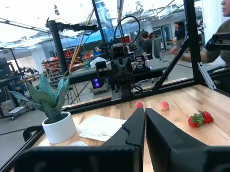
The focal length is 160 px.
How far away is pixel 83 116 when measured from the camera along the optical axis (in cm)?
55.3

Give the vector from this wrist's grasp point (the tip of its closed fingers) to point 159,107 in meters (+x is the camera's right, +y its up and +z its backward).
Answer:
(0.117, -0.046, -0.358)

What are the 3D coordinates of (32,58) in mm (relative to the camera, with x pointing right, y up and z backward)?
(-1907, 640, -3794)

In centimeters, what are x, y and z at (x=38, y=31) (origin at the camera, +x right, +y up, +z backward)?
(-172.3, 123.8, -367.3)

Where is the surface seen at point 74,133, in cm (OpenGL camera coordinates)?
(-11.4, -13.8, -45.9)

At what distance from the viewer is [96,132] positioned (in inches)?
17.12

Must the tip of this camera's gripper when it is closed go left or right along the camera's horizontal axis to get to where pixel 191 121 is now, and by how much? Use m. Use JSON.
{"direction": "right", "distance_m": 0.161}

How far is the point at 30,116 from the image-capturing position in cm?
292.9

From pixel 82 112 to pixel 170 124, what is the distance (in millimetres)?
544

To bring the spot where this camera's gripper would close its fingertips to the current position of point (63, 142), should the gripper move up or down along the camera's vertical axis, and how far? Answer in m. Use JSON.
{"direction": "down", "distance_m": 0.133}

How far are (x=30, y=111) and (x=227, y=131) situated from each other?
11.295 ft

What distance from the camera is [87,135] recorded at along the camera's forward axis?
42.8 cm

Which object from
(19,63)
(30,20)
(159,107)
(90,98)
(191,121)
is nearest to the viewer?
(191,121)

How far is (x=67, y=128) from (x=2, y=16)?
385.9cm

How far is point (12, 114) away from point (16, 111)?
0.410 ft

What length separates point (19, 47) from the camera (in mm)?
3712

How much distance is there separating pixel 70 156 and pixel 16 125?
3164 millimetres

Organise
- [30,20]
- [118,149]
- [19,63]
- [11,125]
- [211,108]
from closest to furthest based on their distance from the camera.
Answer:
[118,149] → [211,108] → [11,125] → [30,20] → [19,63]

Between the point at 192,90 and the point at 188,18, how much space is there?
293 mm

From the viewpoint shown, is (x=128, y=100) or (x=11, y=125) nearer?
(x=128, y=100)

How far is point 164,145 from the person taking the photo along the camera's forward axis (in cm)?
6.1

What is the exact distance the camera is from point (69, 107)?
0.65 m

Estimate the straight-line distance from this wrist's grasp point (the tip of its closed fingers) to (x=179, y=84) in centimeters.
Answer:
52.9

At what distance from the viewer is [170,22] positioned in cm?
308.3

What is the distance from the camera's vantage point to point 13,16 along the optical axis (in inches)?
131.86

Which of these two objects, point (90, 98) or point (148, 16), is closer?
point (90, 98)
